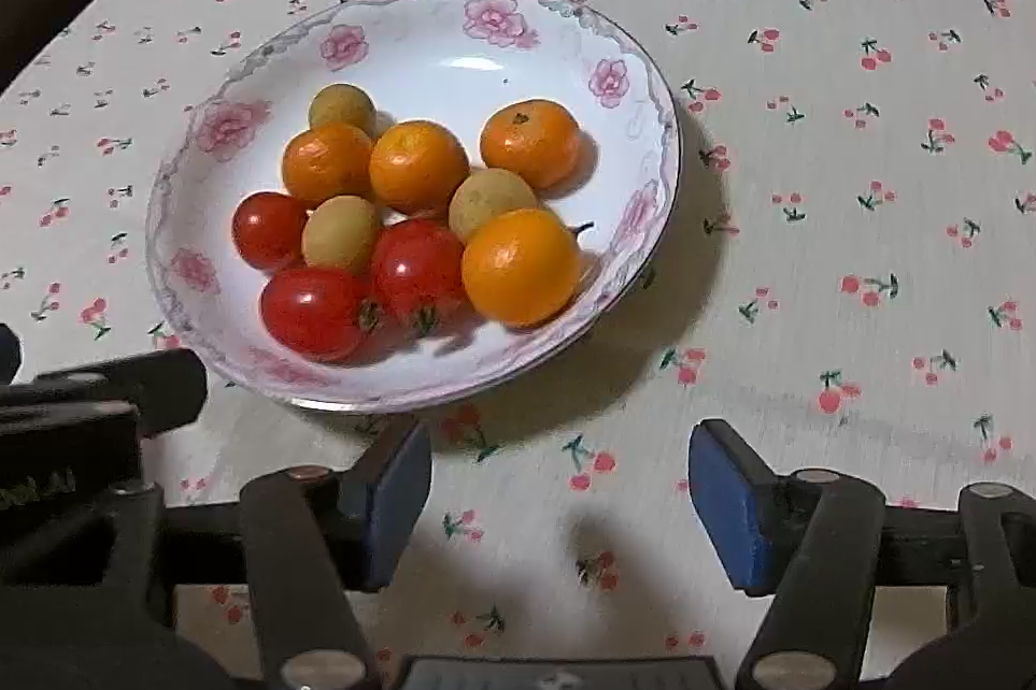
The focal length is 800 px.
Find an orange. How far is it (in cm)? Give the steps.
Location: (523, 261)
Edges: (478, 311), (564, 225)
Size in pixels = sqrt((564 - 478)**2 + (311 - 225)**2) = 122 px
Physical size ~ 3.5 cm
Distance from the camera = focal length * physical size / size in pixels = 800 * 3.5 / 122 = 23.0 cm
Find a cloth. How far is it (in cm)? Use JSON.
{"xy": [953, 252], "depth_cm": 25.0}
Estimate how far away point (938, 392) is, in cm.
22.3
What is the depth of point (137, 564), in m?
0.067
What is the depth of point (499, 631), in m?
0.203
